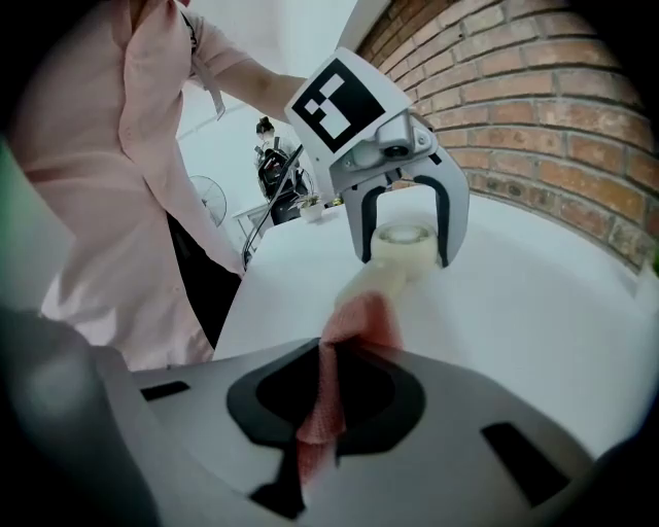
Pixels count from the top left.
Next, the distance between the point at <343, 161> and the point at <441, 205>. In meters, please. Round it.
0.10 meters
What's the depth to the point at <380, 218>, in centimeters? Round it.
33 centimeters
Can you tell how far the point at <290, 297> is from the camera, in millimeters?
177 millimeters
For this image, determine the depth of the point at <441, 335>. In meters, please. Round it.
0.10 meters
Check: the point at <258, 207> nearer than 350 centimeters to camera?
yep
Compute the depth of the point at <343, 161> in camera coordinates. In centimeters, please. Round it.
13 centimeters
